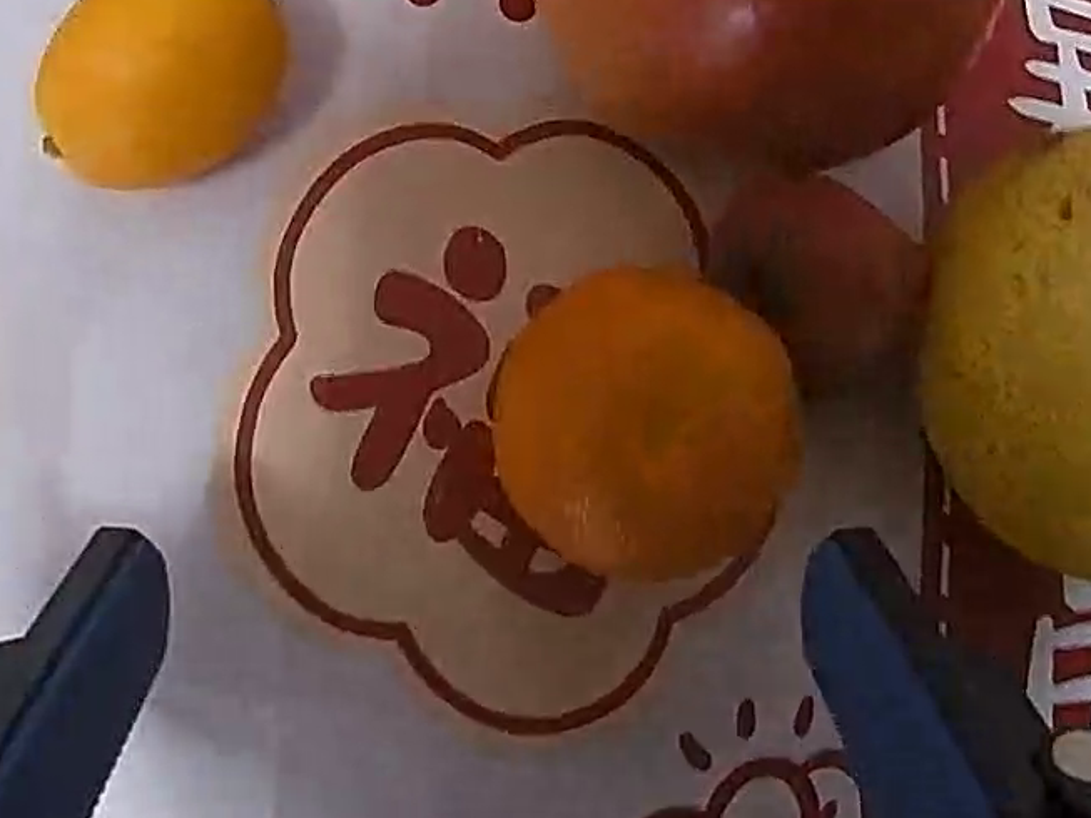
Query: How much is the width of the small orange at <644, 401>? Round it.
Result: Around 4 centimetres, I'd say.
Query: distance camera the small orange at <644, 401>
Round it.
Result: Roughly 12 centimetres from the viewpoint.
